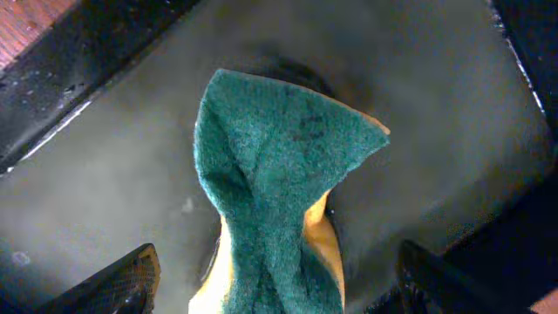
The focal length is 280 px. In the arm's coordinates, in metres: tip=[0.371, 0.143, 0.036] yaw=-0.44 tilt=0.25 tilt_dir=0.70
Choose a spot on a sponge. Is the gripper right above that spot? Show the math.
Sponge: pixel (271, 174)
Where the gripper would land: (273, 236)
Offset right in the picture ≈ -0.001 m
Offset up in the picture ≈ 0.025 m
Picture right, in the arm's axes = (cos(yaw), sin(yaw)) = (cos(-0.44), sin(-0.44)) = (0.905, -0.426)
Picture up, in the arm's axes = (-sin(yaw), cos(yaw)) = (0.426, 0.905)
Move = offset right · picture right + offset up · picture up = -0.001 · (0.905, -0.426) + 0.025 · (0.426, 0.905) = (0.010, 0.023) m
Goal = tip + move = (0.371, 0.143) + (0.010, 0.023) = (0.381, 0.166) m
Distance to move = √(0.010² + 0.023²) = 0.025 m
Lined up (within 0.02 m)? 0.025 ≥ 0.02, so no
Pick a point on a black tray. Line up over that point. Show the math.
Black tray: pixel (105, 182)
Where the gripper would land: (273, 236)
Offset right in the picture ≈ -0.073 m
Offset up in the picture ≈ 0.014 m
Picture right, in the arm's axes = (cos(yaw), sin(yaw)) = (cos(-0.44), sin(-0.44)) = (0.905, -0.426)
Picture up, in the arm's axes = (-sin(yaw), cos(yaw)) = (0.426, 0.905)
Move = offset right · picture right + offset up · picture up = -0.073 · (0.905, -0.426) + 0.014 · (0.426, 0.905) = (-0.060, 0.044) m
Goal = tip + move = (0.371, 0.143) + (-0.060, 0.044) = (0.311, 0.187) m
Distance to move = √((-0.060)² + 0.044²) = 0.074 m
Already lined up (within 0.02 m)? 0.074 ≥ 0.02, so no
